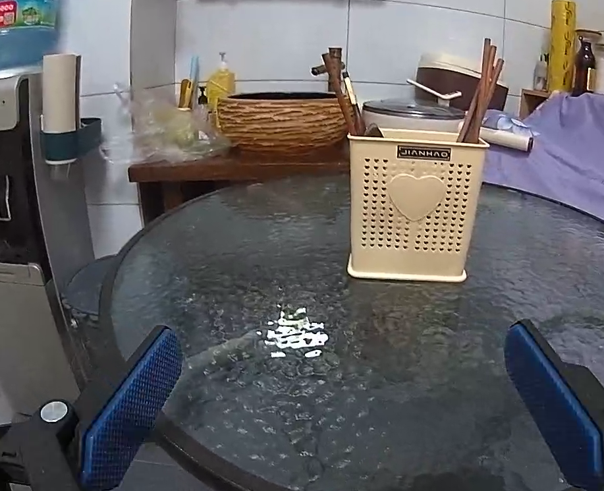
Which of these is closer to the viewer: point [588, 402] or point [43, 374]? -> That's point [588, 402].
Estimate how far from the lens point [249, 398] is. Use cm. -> Depth: 28.6 centimeters.
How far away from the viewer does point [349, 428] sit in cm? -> 25.8 centimeters.
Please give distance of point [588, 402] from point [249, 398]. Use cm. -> Approximately 25.4 centimeters.
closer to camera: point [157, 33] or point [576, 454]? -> Point [576, 454] sits closer.
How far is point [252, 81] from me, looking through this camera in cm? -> 128.4 centimeters.
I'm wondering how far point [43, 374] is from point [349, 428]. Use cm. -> Close to 101.5 centimeters.
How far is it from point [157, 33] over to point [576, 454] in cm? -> I'd say 127.8 centimeters.
